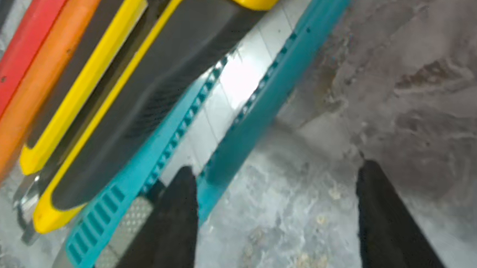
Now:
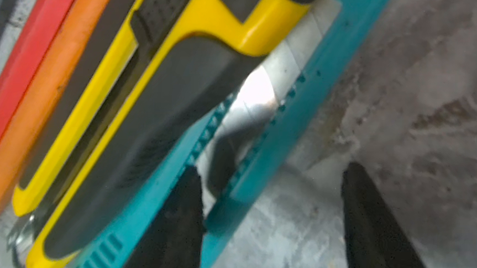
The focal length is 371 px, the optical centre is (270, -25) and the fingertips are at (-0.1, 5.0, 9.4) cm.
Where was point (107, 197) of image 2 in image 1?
[114, 147]
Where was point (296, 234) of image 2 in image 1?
[288, 189]
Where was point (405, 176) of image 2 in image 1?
[389, 132]
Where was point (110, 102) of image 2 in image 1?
[119, 60]
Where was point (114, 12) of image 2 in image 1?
out of view
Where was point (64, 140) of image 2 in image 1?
[72, 99]
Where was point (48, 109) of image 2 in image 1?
[58, 71]
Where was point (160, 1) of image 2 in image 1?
out of view
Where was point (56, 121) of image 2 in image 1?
[65, 82]
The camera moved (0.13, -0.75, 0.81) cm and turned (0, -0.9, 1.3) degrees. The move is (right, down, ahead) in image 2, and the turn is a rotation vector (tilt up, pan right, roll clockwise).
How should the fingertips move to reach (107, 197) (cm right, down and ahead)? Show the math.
Same point in image 1: (114, 147)
Lens distortion: small
Corrected for the turn = (114, 147) rotated by (0, 0.9, -1.3) degrees = (125, 149)
Shift in y = 149 - 197 = -48 px
Pixels from centre = 149 - (-25) = 174 px
Depth = (focal length × move down - pixels from centre × move ahead) / shift = (371 × (-0.75) - 174 × 0.81) / (-48) = (-278.25 - 140.94) / (-48) = -419.19 / (-48) = 8.7 cm
Right of the camera ≈ -3.8 cm
Down from the camera ≈ 4.9 cm
From the fingertips = (right, down, depth) - fingertips = (-3.8, 4.9, 8.7) - (-0.1, 5.0, 9.4) = (-3.7, -0.1, -0.7) cm
Is that point where the fingertips would close? maybe
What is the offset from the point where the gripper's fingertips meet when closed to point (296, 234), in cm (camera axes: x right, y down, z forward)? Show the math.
Same point in image 1: (288, 189)
Lens distortion: small
Corrected for the turn = (288, 189) rotated by (0, 0.9, -1.3) degrees = (299, 189)
Shift in y = 189 - 234 = -45 px
Pixels from centre = 189 - (-25) = 214 px
Depth = (focal length × move down - pixels from centre × move ahead) / shift = (371 × (-0.75) - 214 × 0.81) / (-45) = (-278.25 - 173.34) / (-45) = -451.59 / (-45) = 10.0 cm
Right of the camera ≈ 0.7 cm
Down from the camera ≈ 6.6 cm
From the fingertips = (right, down, depth) - fingertips = (0.7, 6.6, 10.0) - (-0.1, 5.0, 9.4) = (0.8, 1.6, 0.6) cm
Is that point where the fingertips would close? maybe
